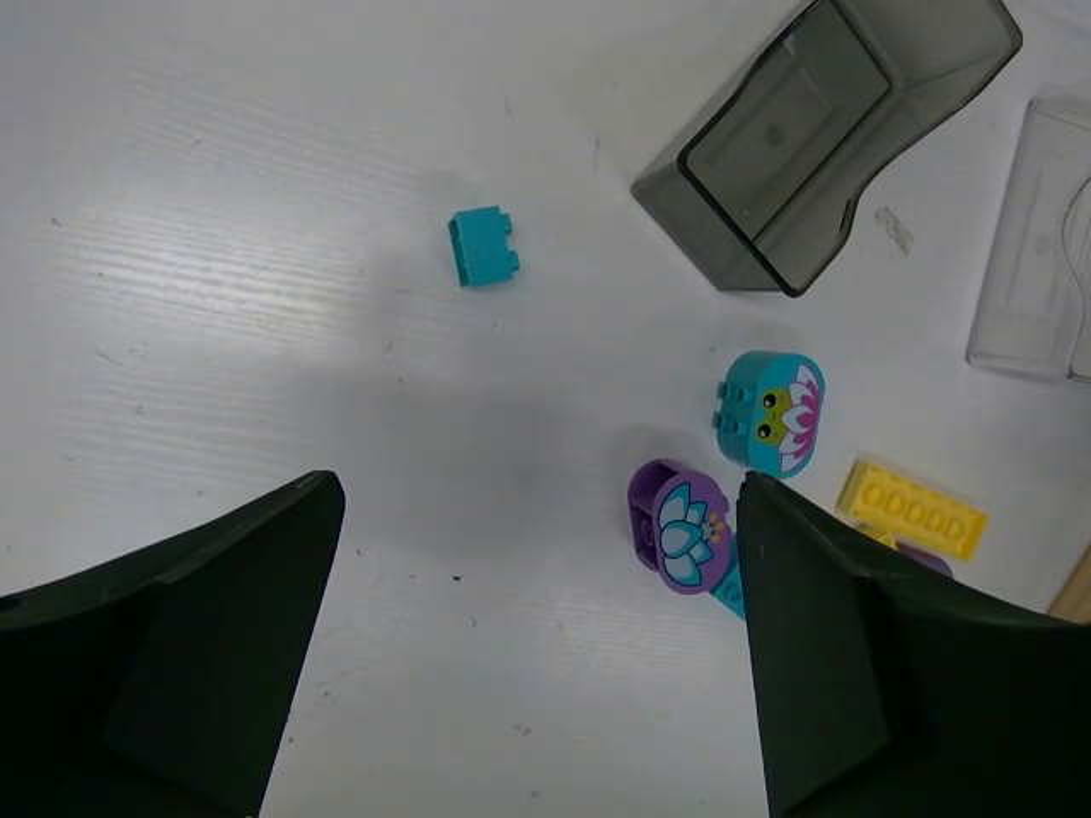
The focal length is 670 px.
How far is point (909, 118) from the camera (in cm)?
32.3
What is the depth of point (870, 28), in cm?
33.8
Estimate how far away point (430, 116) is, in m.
0.296
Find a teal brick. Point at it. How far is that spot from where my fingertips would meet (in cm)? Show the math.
Where the fingertips would meet: pixel (518, 490), depth ≈ 14.9 cm
Teal brick: pixel (486, 247), depth ≈ 28.4 cm
Forward = object depth - fingertip depth = 28.4 - 14.9 = 13.5 cm
Right of the fingertips ≈ -1.9 cm
Down from the fingertips ≈ -8.8 cm
Straight-line distance = √(forward² + right² + down²) = √(13.5² + (-1.9)² + (-8.8)²) = 16.2 cm
